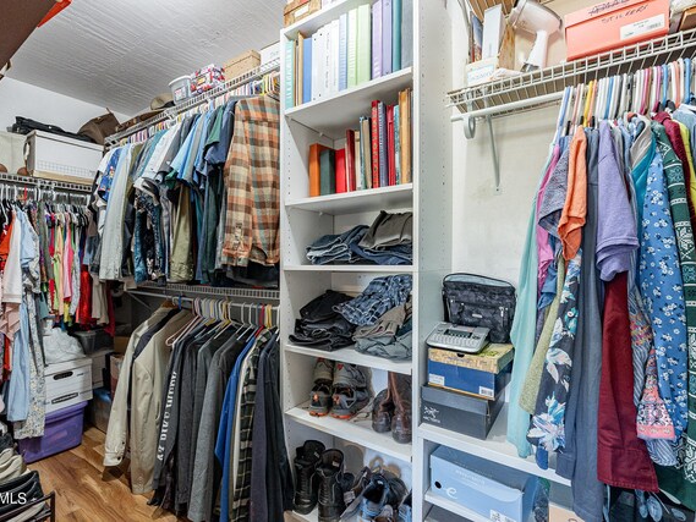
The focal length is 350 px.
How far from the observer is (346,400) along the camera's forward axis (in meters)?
1.44

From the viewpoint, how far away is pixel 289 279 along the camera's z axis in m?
1.46

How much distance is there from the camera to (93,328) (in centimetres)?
258

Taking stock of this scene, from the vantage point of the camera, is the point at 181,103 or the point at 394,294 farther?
the point at 181,103

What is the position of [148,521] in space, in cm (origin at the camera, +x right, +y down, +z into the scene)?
(-98, 128, 168)

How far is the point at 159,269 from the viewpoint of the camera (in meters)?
1.74

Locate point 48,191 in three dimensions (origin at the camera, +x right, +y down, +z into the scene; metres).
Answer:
(-2.18, -0.51, 2.45)

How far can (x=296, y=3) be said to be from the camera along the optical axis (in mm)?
1436

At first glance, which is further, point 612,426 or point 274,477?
point 274,477

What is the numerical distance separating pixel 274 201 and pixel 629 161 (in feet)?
3.80

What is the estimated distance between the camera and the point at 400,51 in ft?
3.93

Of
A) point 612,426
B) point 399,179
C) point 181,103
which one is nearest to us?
point 612,426

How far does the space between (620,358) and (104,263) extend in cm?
228

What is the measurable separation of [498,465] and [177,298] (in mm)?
1868

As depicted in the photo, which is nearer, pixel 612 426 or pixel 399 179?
pixel 612 426

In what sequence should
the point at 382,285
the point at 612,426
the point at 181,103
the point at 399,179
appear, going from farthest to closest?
the point at 181,103 > the point at 382,285 > the point at 399,179 > the point at 612,426

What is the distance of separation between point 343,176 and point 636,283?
1048 millimetres

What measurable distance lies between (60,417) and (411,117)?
2.82 metres

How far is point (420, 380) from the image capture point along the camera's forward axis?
1.16 metres

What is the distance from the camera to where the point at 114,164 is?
2.04m

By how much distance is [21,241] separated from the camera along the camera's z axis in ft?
6.73

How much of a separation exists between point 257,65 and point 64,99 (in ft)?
6.75

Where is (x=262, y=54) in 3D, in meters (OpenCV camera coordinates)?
(-0.44, -1.04, 1.76)
